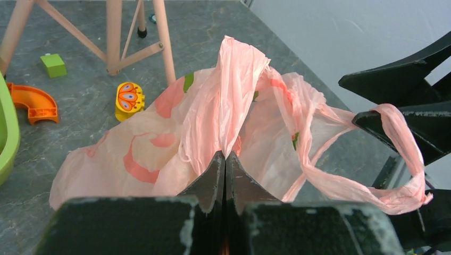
> Can I get the width of the green cube?
26 mm
> If I'm looking through this camera, how far away is the green cube?
355 mm
